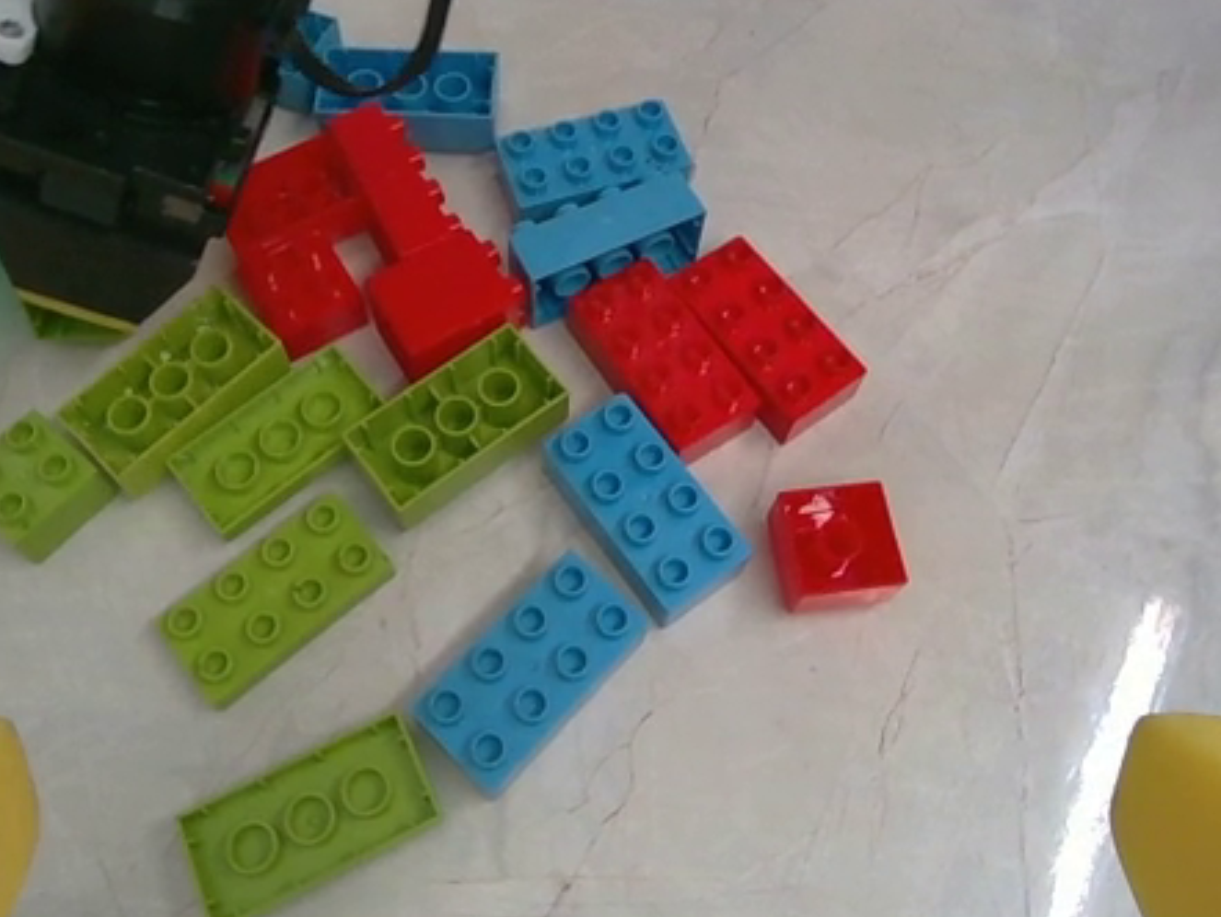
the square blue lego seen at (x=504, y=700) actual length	6.3 cm
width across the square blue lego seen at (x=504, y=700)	3.2 cm
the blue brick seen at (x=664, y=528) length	6.4 cm
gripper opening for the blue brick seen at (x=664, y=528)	3.3 cm
